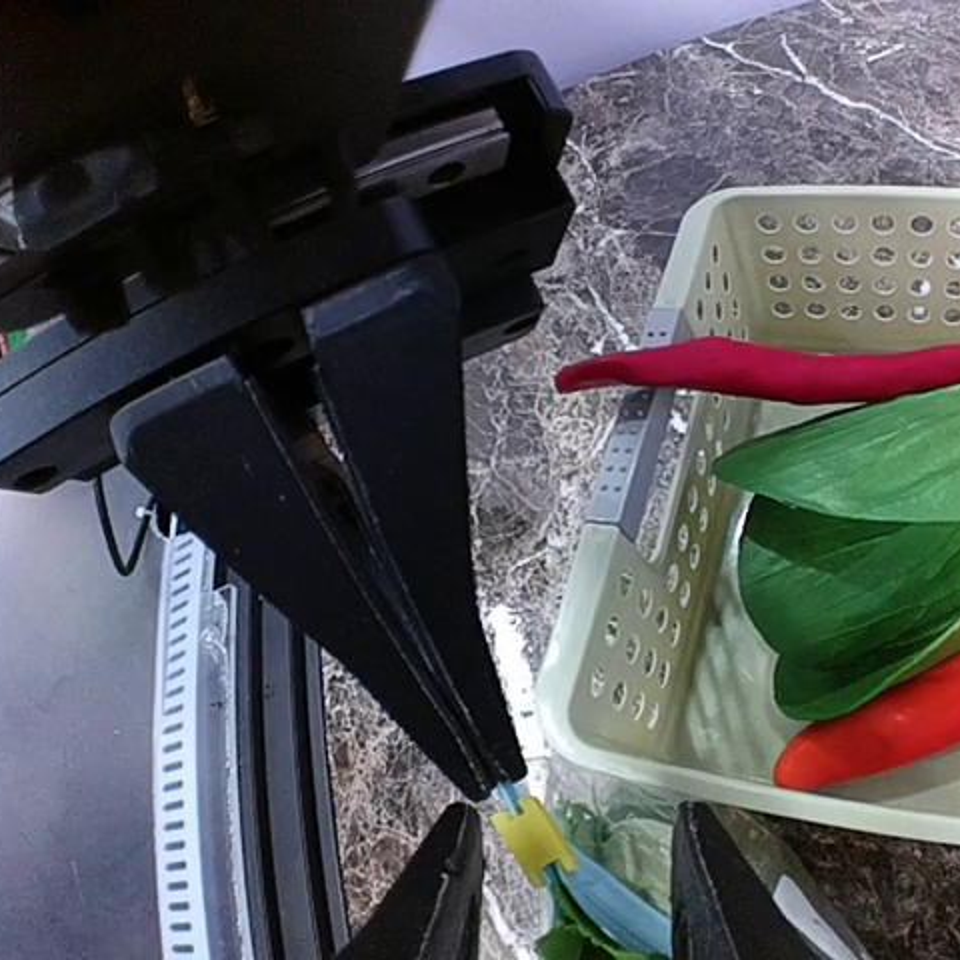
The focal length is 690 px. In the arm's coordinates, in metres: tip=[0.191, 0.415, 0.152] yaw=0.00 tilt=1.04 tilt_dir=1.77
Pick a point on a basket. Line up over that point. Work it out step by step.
Basket: at (655, 691)
Where the gripper would land: (589, 830)
Gap right in the image ≈ -0.013 m, after correcting for the viewing angle (in raw pixels, the point is right of the landing spot)
Gap up in the image ≈ 0.051 m
Image right, in the arm's axes = (cos(yaw), sin(yaw)) = (cos(0.00), sin(0.00)) = (1.000, 0.000)
Image up, in the arm's axes = (-sin(yaw), cos(yaw)) = (0.000, 1.000)
Move = gap right × image right + gap up × image up = -0.013 × (1.000, 0.000) + 0.051 × (0.000, 1.000) = (-0.013, 0.051) m
Target = tip + move = (0.191, 0.415) + (-0.013, 0.051) = (0.178, 0.466) m
Distance to move = √((-0.013)² + 0.051²) = 0.053 m
Lined up to begin with (within 0.02 m)? 0.053 ≥ 0.02, so no
